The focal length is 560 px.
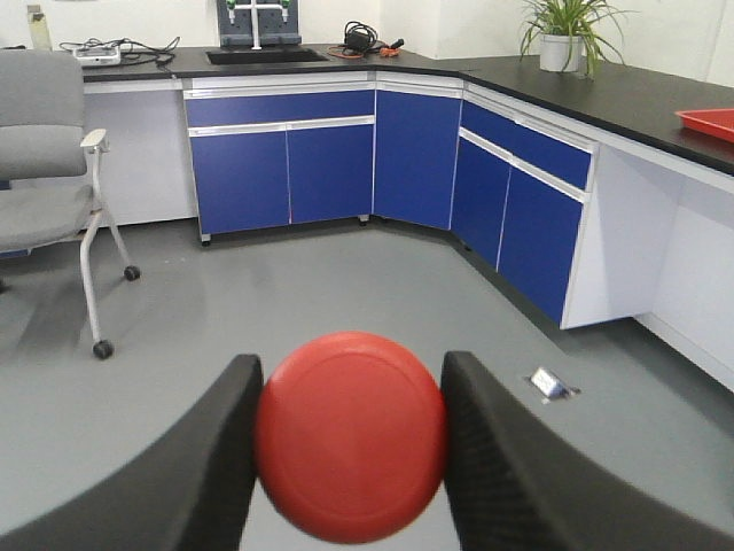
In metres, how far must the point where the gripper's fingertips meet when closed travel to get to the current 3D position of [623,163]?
1.655

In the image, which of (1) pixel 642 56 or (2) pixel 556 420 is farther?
(1) pixel 642 56

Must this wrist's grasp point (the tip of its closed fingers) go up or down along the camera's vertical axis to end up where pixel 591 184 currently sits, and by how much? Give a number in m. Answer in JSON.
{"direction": "up", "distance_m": 0.213}

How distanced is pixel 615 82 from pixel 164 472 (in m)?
2.141

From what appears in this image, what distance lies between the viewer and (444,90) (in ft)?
7.295

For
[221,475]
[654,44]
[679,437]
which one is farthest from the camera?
[654,44]

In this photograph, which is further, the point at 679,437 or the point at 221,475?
the point at 679,437

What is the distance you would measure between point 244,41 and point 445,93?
1.076 m

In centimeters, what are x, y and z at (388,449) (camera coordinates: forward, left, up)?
(8.1, -0.5, -2.8)

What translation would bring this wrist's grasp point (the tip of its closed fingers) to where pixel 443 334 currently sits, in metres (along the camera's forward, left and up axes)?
(1.767, -0.298, -0.253)

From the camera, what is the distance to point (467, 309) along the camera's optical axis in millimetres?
2024

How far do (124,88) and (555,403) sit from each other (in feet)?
5.936

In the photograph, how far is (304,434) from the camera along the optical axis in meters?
0.085

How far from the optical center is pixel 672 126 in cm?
140.2

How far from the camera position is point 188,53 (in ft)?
8.416

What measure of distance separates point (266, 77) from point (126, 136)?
0.699 metres

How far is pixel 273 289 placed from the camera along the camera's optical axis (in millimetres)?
2159

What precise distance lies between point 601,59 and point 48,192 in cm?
216.1

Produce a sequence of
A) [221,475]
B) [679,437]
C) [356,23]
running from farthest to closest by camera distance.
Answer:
[356,23] > [679,437] > [221,475]

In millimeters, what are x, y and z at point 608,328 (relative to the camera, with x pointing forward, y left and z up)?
(1915, -856, -266)

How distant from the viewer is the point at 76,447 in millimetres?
1457

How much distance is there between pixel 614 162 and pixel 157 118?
1820mm

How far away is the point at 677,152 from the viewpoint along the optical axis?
126.1cm

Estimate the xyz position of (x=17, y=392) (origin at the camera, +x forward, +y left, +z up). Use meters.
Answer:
(1.647, 0.971, -0.411)

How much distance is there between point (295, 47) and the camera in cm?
271.9

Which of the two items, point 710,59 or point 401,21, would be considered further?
point 401,21

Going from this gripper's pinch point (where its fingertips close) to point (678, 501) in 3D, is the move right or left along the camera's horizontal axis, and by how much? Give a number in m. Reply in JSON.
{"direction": "right", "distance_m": 0.742}
